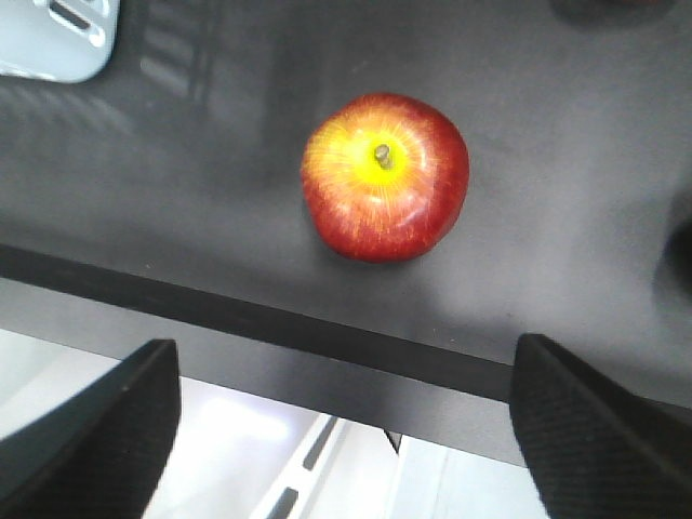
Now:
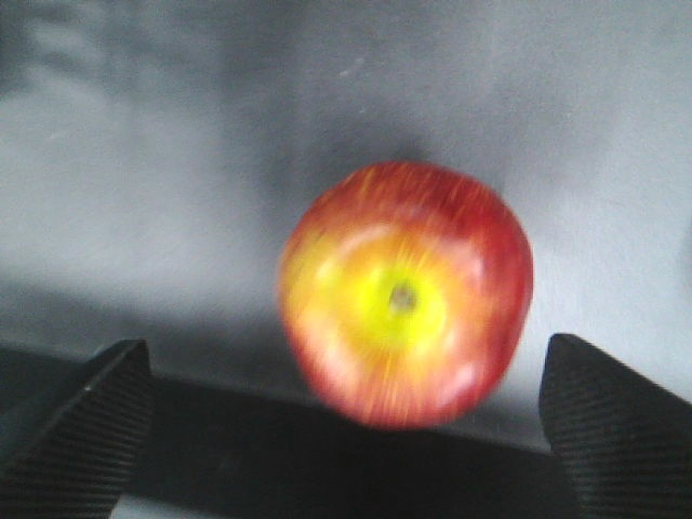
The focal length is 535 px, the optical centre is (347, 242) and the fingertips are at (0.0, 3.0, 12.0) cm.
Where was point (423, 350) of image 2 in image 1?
[393, 184]
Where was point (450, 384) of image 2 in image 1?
[410, 208]
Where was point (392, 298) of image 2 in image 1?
[375, 153]
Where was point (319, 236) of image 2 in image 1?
[333, 121]
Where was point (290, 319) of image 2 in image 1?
[309, 174]
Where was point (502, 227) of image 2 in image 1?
[445, 122]
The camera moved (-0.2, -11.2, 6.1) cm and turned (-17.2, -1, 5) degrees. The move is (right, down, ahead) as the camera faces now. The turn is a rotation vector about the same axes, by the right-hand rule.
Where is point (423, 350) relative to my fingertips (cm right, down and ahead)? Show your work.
Same point in image 1: (393, 184)
Lens distortion: small
Without the rotation = (393, 184) rotated by (17.2, 1, -5) degrees = (394, 6)
Disparity in y = 6 - 350 = -344 px
Pixels from centre = 6 - 242 = -236 px
Depth = (focal length * move down - pixels from centre * move ahead) / disparity = (535 * (-11.2) - (-236) * 6.1) / (-344) = (-5992 - (-1439.6)) / (-344) = -4552.4 / (-344) = 13.2 cm
Right of the camera = (x - centre x) * depth / focal length = (423 - 347) * 13.2 / 535 = 1.9 cm
Down from the camera = (y - centre y) * depth / focal length = (350 - 242) * 13.2 / 535 = 2.7 cm
Offset = (right, down, depth) - fingertips = (1.9, 2.7, 13.2) - (0.0, 3.0, 12.0) = (1.9, -0.3, 1.2) cm
Would the fingertips close on that exact spot? maybe
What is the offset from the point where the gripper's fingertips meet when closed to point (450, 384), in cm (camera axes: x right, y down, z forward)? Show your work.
Same point in image 1: (410, 208)
Lens distortion: small
Without the rotation = (410, 208) rotated by (17.2, 1, -5) degrees = (413, 32)
Disparity in y = 32 - 384 = -352 px
Pixels from centre = 32 - 242 = -210 px
Depth = (focal length * move down - pixels from centre * move ahead) / disparity = (535 * (-11.2) - (-210) * 6.1) / (-352) = (-5992 - (-1281)) / (-352) = -4711 / (-352) = 13.4 cm
Right of the camera = (x - centre x) * depth / focal length = (450 - 347) * 13.4 / 535 = 2.6 cm
Down from the camera = (y - centre y) * depth / focal length = (384 - 242) * 13.4 / 535 = 3.6 cm
Offset = (right, down, depth) - fingertips = (2.6, 3.6, 13.4) - (0.0, 3.0, 12.0) = (2.6, 0.6, 1.4) cm
Would the fingertips close on that exact spot? maybe
